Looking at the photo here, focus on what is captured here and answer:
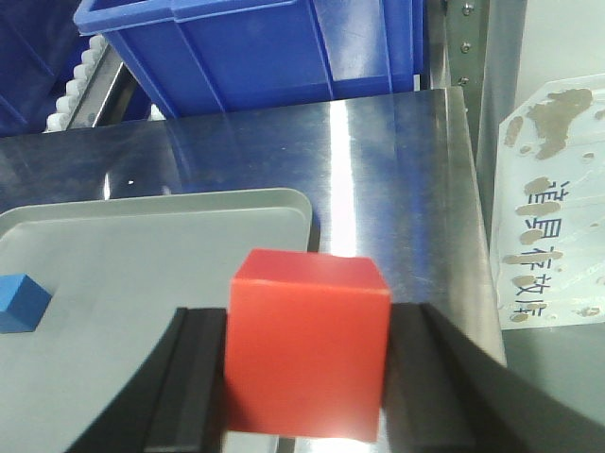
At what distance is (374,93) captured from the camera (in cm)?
52.5

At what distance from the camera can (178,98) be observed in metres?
0.566

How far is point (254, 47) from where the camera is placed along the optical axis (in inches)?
19.29

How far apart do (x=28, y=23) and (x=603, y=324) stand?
128.8 centimetres

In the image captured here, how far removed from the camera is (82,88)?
69.7 cm

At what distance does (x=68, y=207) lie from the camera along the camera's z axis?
474 mm

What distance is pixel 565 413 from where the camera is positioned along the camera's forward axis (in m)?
0.074

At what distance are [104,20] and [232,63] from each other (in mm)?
130

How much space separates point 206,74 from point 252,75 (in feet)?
0.169

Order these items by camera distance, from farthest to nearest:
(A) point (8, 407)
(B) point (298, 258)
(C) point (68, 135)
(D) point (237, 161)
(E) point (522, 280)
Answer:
(E) point (522, 280)
(C) point (68, 135)
(D) point (237, 161)
(A) point (8, 407)
(B) point (298, 258)

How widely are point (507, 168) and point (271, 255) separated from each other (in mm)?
771

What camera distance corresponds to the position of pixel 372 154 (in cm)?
44.0

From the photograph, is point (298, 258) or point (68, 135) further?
point (68, 135)

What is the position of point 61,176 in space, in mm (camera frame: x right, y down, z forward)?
(-281, -40, 552)

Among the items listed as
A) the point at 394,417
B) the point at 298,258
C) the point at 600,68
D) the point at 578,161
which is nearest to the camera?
the point at 394,417

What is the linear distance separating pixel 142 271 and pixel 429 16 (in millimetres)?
436

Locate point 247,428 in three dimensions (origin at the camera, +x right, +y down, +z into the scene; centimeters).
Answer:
(-1.2, 4.7, 10.1)

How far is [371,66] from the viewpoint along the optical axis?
0.498 m

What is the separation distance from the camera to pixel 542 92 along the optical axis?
0.703 meters

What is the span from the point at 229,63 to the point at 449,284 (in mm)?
334

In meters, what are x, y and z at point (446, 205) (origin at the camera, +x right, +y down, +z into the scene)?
(0.117, -0.004, 0.379)

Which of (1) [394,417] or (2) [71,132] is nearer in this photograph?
(1) [394,417]

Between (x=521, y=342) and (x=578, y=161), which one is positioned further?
(x=521, y=342)
